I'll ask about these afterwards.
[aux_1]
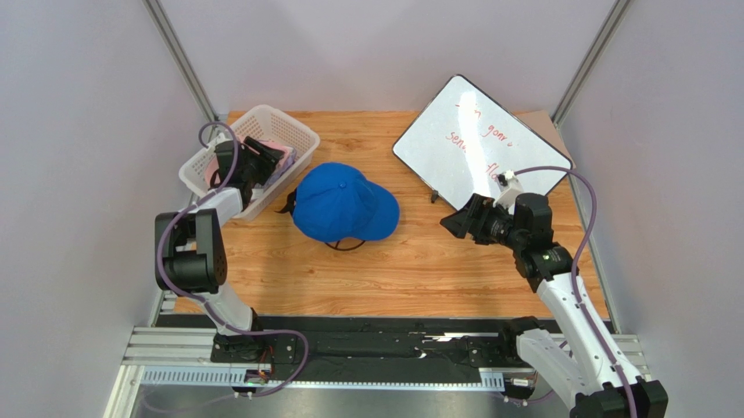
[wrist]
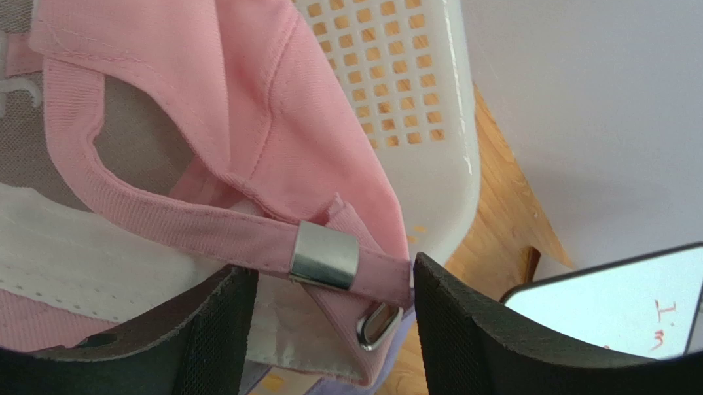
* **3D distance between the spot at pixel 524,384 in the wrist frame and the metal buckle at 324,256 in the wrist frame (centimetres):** 7.5
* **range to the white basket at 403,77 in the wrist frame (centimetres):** 24.3
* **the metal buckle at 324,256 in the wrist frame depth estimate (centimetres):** 12.7
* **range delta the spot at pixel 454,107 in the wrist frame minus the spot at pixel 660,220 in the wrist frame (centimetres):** -38.1
